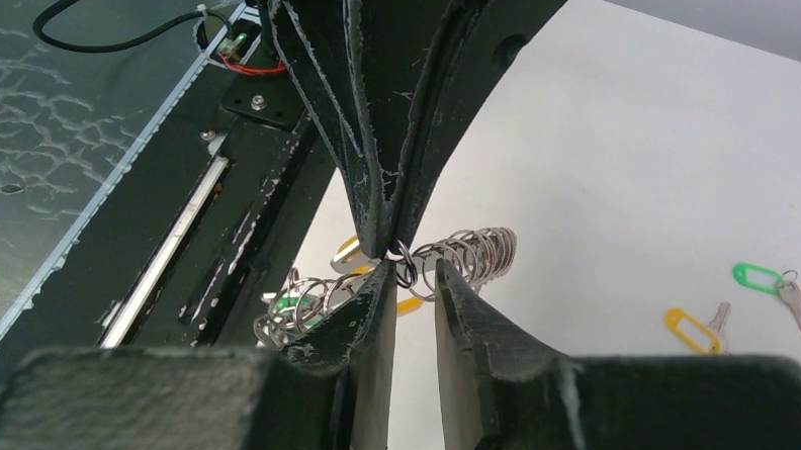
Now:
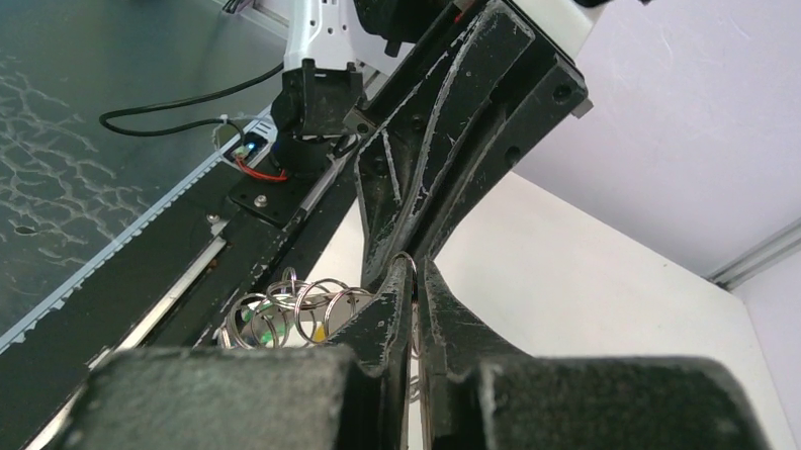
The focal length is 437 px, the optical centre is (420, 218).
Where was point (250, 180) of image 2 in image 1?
[244, 80]
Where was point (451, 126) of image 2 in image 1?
moved
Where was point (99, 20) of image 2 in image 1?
out of view
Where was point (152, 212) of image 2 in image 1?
[140, 142]
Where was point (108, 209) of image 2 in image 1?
[92, 148]
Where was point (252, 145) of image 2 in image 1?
[242, 36]
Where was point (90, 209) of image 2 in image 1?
[73, 152]
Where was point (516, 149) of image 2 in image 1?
moved
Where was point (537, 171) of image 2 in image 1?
out of view
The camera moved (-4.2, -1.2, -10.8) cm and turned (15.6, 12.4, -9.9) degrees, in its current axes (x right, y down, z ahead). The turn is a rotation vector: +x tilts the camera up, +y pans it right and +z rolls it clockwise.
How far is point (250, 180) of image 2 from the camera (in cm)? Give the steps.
Match in image 1: (244, 80)
Lens distortion: small
Without the rotation = (244, 80) rotated by (-15.6, -12.4, 9.9) degrees = (155, 157)
Parallax in x = 155 - 250 = -95 px
Pixels from centre = 155 - 420 = -265 px
Depth = (focal length · move right - pixels from centre · move ahead) / parallax = (437 · (-4.2) - (-265) · (-10.8)) / (-95) = (-1835.4 - 2862) / (-95) = -4697.4 / (-95) = 49.4 cm
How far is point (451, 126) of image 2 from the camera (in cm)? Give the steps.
Match in image 1: it moved, so can't triangulate
Estimated depth ≈ 17.5 cm
